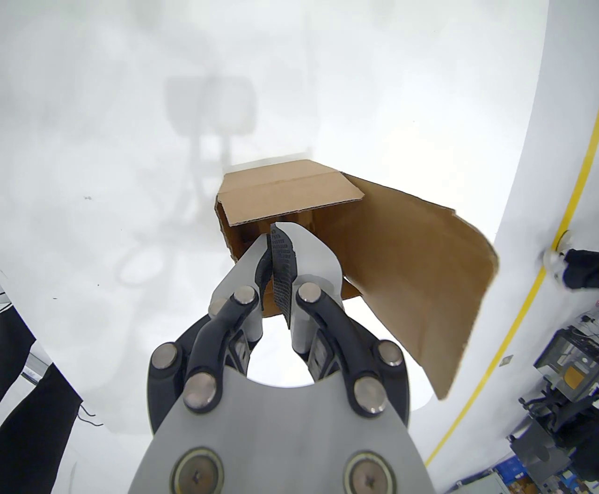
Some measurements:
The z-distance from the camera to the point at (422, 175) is 24 cm.
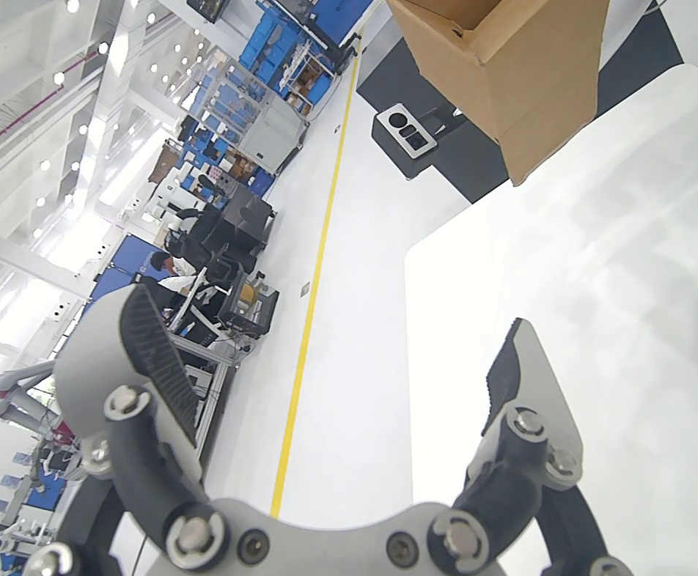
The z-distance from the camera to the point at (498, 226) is 69 cm.
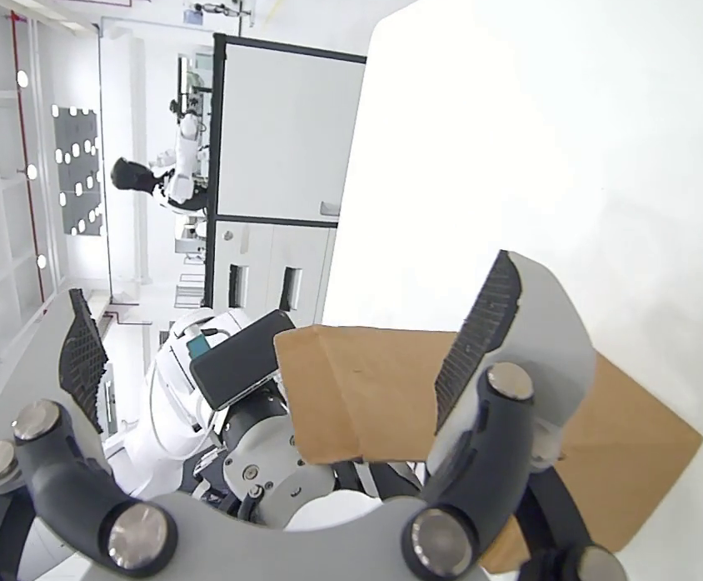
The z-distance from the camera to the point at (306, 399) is 15 cm.
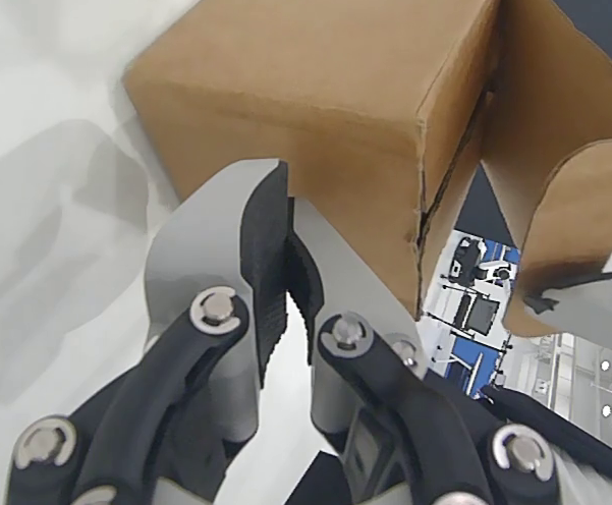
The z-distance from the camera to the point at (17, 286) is 11 cm.
